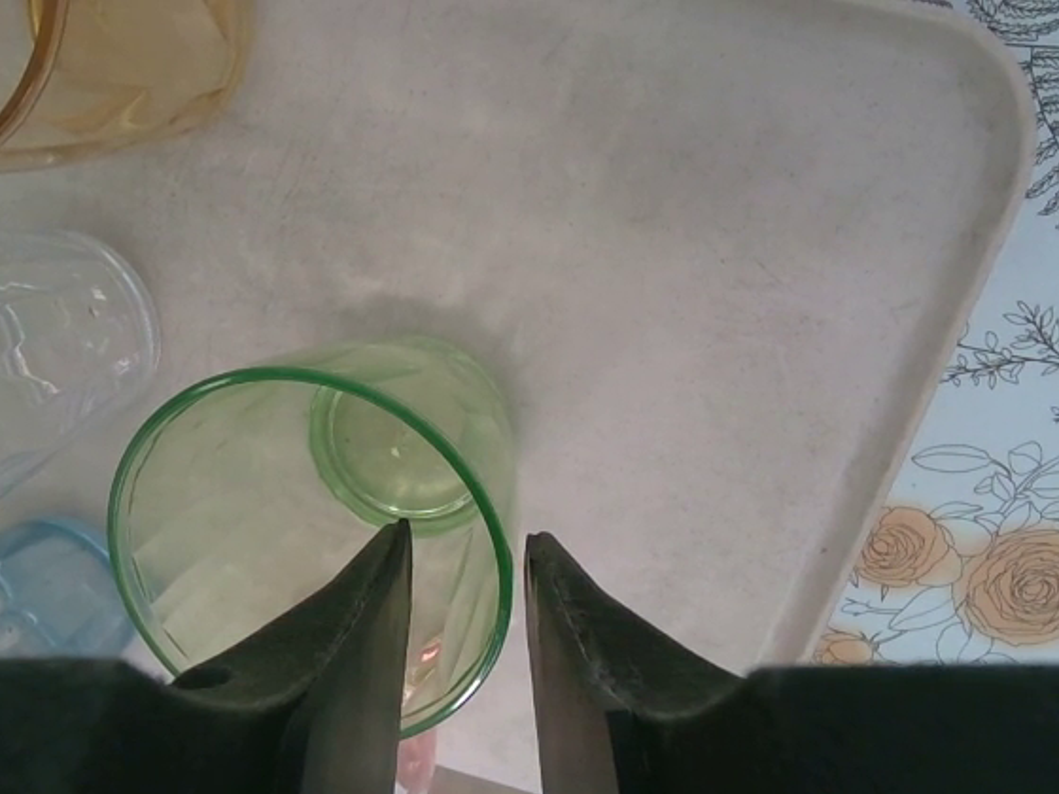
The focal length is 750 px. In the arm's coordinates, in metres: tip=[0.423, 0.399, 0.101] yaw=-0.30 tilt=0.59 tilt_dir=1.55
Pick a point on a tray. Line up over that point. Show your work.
Tray: at (719, 282)
Spot straight below the gripper: (520, 433)
Gap right in the picture ≈ 0.054 m
Gap up in the picture ≈ 0.045 m
Picture right, in the arm's axes = (cos(yaw), sin(yaw)) = (cos(-0.30), sin(-0.30)) = (0.955, -0.296)
Picture up, in the arm's axes = (-sin(yaw), cos(yaw)) = (0.296, 0.955)
Move = gap right × picture right + gap up × picture up = 0.054 × (0.955, -0.296) + 0.045 × (0.296, 0.955) = (0.065, 0.027) m
New position = tip + move = (0.423, 0.399) + (0.065, 0.027) = (0.488, 0.426) m
Length of the move = √(0.065² + 0.027²) = 0.070 m
Lined up before the move (within 0.02 m)? 0.070 ≥ 0.02, so no
